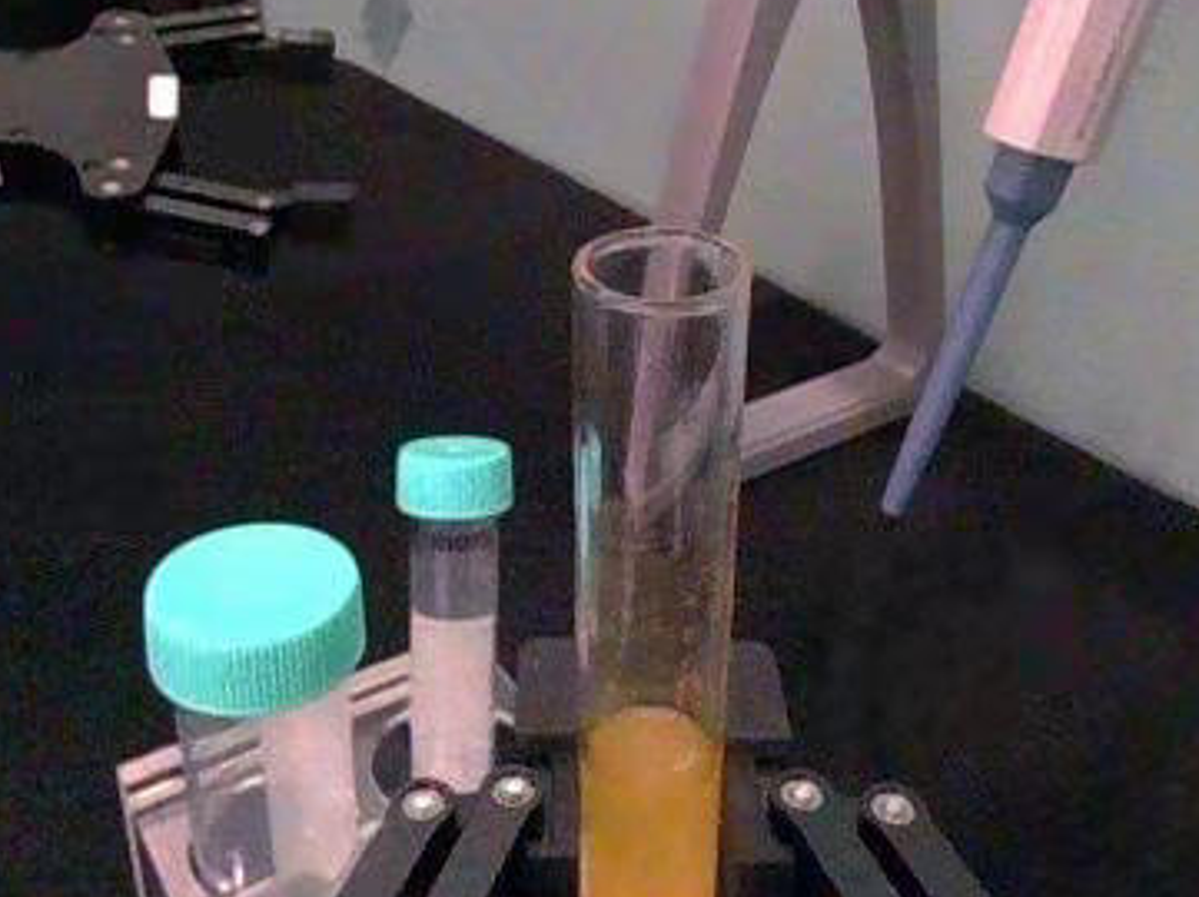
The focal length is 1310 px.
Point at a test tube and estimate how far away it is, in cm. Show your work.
Position in the image: (672, 450)
Edge pixels: (579, 584), (732, 584)
Size in pixels = 732 − 579 = 153 px
Actual size ≈ 1.5 cm
Distance = focal length × actual size / size in pixels = 1310 × 1.5 / 153 = 12.8 cm
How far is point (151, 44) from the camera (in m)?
0.42
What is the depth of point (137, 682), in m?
0.36
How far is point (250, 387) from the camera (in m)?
0.51
